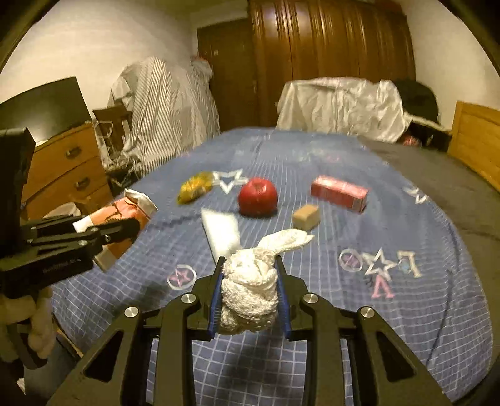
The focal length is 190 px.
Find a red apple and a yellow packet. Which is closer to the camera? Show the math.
Red apple: at (257, 198), depth ~ 33.4 cm
Yellow packet: at (198, 184), depth ~ 42.4 cm
Comparison: 33.4 < 42.4
Closer: red apple
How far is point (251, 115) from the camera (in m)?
2.354
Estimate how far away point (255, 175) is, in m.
0.520
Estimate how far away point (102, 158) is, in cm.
96.0
